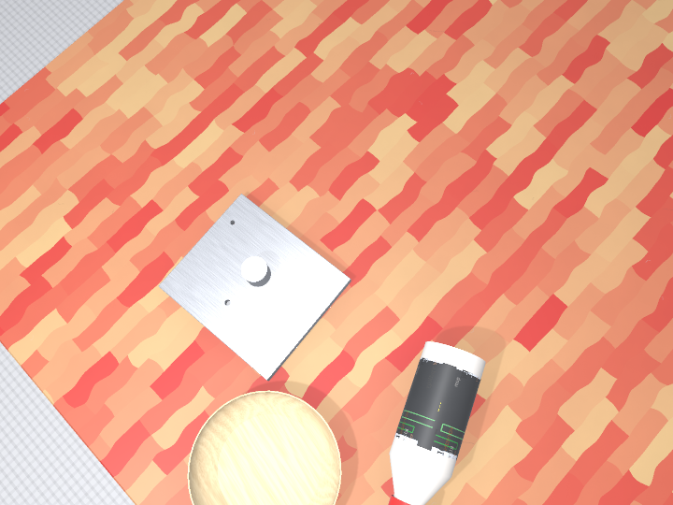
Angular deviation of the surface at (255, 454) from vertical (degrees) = 90
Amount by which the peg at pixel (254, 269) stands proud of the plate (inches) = 0.8
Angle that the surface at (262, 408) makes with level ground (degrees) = 38
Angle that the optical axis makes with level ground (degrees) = 74
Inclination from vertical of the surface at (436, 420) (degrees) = 88
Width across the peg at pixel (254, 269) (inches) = 1.0
